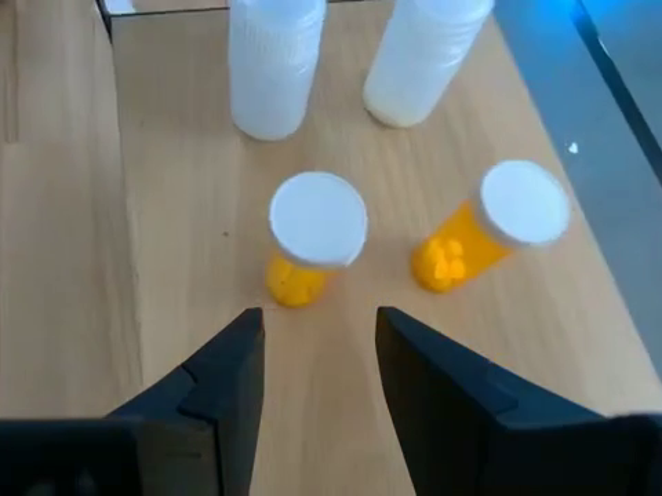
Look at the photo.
Operator: Would pushing the white cap located at (317, 205) to the right, as seen from the camera, move it toward the yellow bottle located at (513, 218)?
Robot: Yes.
Operator: Of the white cap located at (317, 205) and the yellow bottle located at (513, 218), how many sit further left in the photo than the yellow bottle located at (513, 218): none or one?
Robot: One.
